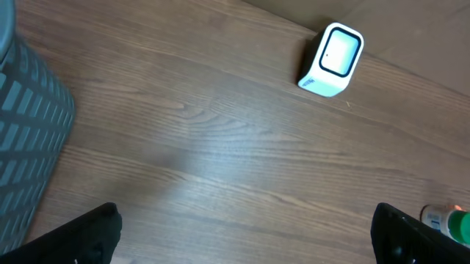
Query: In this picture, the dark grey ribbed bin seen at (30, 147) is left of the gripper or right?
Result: left
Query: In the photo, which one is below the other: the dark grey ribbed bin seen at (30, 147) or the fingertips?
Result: the fingertips
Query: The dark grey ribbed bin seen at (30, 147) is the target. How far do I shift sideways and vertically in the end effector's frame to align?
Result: 9.0 in to the left, 2.2 in down
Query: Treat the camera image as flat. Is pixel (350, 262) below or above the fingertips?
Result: below
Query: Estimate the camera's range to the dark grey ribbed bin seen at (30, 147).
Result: 10.3 in
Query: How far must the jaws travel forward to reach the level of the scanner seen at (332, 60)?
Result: 16.1 in
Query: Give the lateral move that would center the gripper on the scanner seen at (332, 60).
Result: 7.3 in to the right
